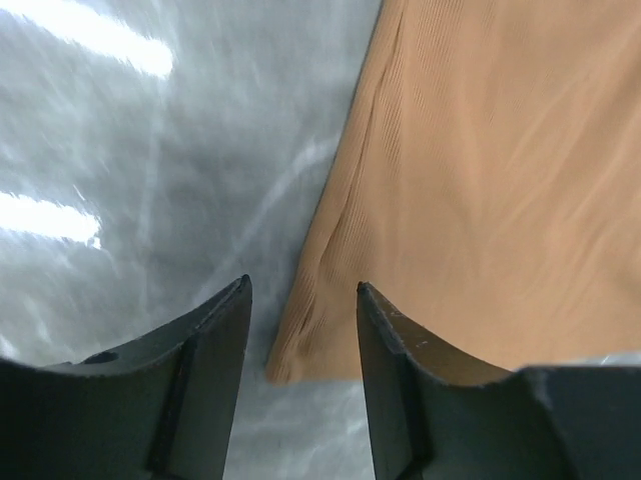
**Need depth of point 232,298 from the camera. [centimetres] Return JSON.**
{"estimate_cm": 11.9}

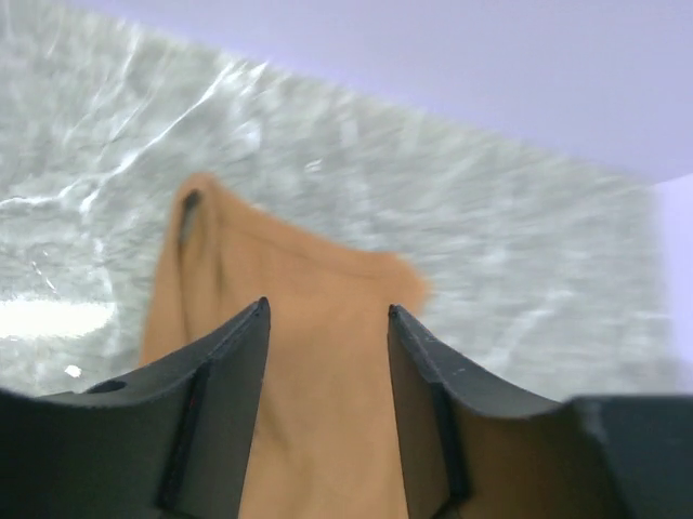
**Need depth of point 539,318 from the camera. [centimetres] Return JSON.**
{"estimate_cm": 51.6}

